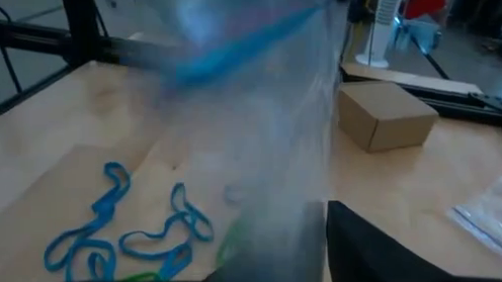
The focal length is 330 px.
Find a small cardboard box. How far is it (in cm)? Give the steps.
Location: (387, 120)
Opposite edges: (339, 118), (437, 113)
Size in the image = sqrt((437 - 339)**2 + (118 - 113)**2) = 98 px
Real size ~ 13.2 cm
Distance from the camera = focal length * real size / size in the image = 330 * 13.2 / 98 = 44.4 cm
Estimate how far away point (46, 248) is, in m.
0.270
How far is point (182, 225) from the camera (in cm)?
30.6
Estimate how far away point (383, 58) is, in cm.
290.9
